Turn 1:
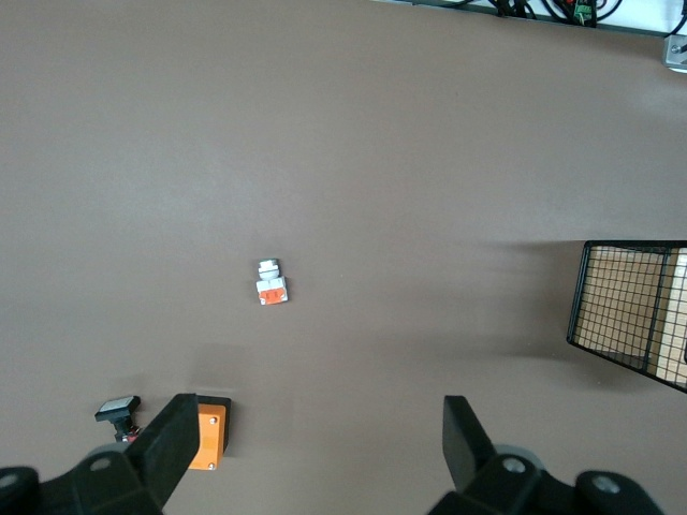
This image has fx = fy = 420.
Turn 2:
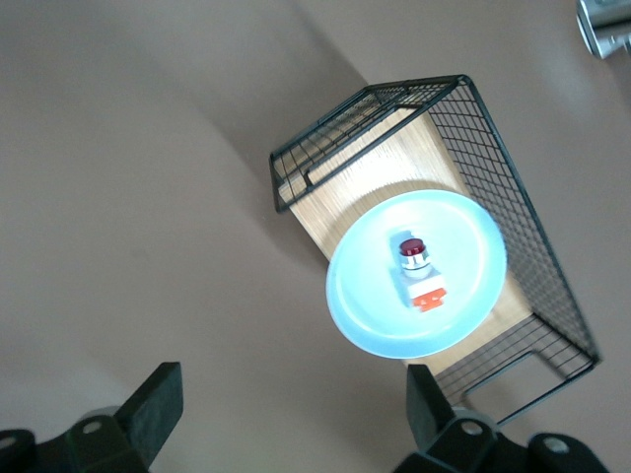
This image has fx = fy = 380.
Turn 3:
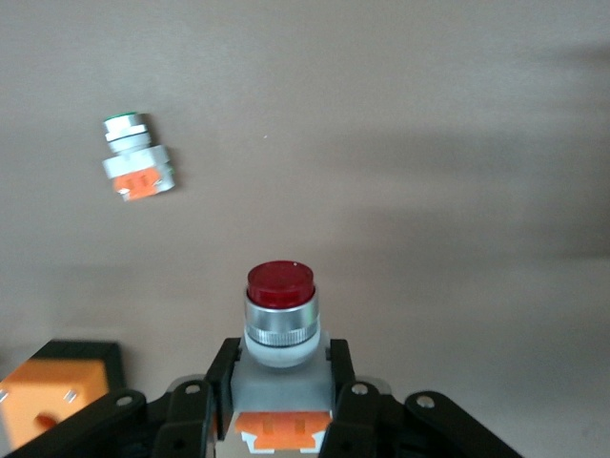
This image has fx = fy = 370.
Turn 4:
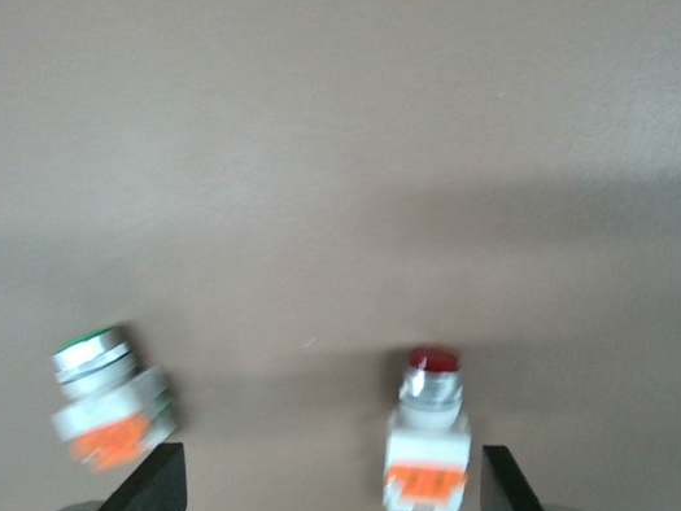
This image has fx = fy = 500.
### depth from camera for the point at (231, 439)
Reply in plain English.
Somewhere near 0.259 m.

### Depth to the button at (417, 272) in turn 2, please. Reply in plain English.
Its depth is about 0.369 m.

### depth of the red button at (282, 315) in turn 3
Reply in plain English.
It's about 0.127 m away.

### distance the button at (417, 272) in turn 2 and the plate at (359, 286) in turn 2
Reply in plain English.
I get 0.062 m.

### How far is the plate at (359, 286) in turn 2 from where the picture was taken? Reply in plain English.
Maybe 0.395 m.

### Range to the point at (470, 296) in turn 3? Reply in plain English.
The point at (470, 296) in turn 3 sits about 0.337 m away.

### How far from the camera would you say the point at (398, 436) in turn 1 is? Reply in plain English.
The camera is 0.625 m from the point at (398, 436) in turn 1.

